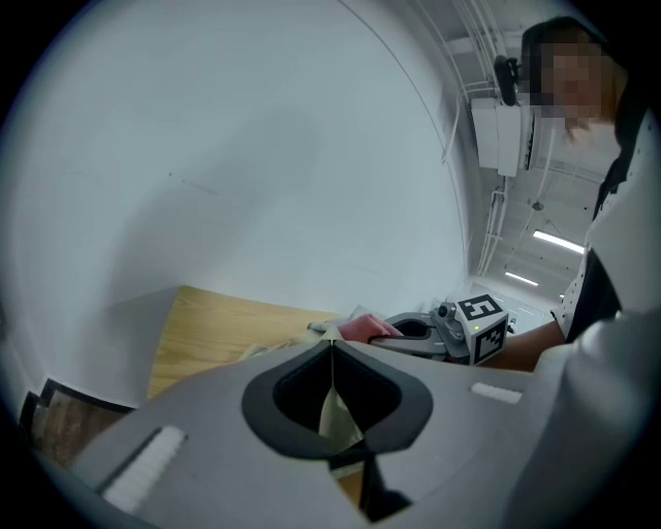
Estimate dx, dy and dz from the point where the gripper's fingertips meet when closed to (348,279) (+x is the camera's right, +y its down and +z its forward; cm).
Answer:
(7.9, 1.8, 57.7)

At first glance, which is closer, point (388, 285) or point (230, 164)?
point (230, 164)

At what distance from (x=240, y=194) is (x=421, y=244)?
3.785ft

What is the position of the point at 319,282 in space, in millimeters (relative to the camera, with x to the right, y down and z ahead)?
(-36, 74, 597)

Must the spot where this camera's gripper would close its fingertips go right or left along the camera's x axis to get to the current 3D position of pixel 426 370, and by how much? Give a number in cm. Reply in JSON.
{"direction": "right", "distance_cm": 3.6}

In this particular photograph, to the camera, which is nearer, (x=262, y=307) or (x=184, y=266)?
(x=184, y=266)

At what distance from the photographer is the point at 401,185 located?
714 mm

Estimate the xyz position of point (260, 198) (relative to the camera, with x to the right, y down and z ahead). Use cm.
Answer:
(-18.6, -17.7, 38.8)

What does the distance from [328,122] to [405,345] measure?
63.1cm

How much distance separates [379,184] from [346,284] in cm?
47.0

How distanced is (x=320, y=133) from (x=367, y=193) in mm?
291

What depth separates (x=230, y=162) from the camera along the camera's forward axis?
0.313 metres

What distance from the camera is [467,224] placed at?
2027mm

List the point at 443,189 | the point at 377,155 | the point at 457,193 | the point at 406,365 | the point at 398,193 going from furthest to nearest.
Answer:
the point at 457,193 > the point at 443,189 > the point at 398,193 > the point at 377,155 > the point at 406,365

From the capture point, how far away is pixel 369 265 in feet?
2.435

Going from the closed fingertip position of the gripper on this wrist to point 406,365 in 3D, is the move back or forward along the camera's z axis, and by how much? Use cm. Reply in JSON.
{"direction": "back", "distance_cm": 4.6}

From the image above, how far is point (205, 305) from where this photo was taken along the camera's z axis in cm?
31.0

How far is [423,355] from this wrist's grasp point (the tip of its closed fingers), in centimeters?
14.4

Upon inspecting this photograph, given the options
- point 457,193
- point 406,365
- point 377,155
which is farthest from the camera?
point 457,193

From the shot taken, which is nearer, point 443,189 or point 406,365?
point 406,365

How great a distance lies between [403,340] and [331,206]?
1.520 ft

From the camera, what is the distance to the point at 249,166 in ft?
1.123

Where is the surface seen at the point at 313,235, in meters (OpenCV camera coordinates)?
(-0.053, -0.097, 0.519)

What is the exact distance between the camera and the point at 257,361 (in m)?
0.073

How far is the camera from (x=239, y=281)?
420 mm

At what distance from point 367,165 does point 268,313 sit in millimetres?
649

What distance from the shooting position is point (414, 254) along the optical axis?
3.353 ft
